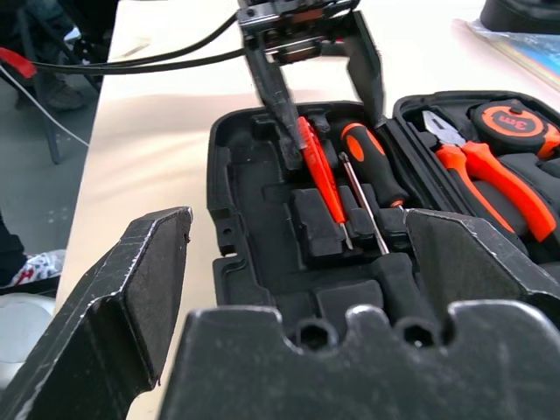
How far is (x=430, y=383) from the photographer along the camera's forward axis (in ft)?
0.134

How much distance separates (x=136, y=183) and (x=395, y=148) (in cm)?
19.7

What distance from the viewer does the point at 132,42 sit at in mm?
414

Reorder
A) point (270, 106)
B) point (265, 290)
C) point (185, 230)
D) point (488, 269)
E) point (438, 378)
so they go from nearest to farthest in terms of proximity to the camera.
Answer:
point (438, 378) → point (488, 269) → point (185, 230) → point (265, 290) → point (270, 106)

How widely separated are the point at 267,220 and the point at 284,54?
4.53 inches

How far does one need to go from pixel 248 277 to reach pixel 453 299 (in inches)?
4.59

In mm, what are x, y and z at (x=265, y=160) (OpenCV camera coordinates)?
(-9, -36, 263)

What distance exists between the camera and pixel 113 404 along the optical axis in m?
0.060

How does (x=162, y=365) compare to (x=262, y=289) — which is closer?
(x=162, y=365)

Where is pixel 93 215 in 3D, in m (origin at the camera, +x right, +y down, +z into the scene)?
(-0.128, 0.005, 0.239)

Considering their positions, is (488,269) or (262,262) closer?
(488,269)

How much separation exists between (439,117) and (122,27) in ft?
1.318

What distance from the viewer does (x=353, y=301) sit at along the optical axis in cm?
17.5

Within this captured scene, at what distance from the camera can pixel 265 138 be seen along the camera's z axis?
0.275 m

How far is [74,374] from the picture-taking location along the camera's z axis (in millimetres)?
53

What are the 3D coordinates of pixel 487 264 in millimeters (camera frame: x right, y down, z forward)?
(41, 11, 67)

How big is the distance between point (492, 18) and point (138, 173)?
0.474 m

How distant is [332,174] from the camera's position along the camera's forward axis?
0.242m

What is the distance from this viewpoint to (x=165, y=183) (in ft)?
0.856

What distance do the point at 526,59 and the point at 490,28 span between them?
0.073 m

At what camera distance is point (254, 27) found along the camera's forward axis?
0.211 meters

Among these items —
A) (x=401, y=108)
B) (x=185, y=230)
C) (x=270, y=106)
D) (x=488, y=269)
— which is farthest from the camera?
(x=401, y=108)

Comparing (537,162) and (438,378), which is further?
(537,162)
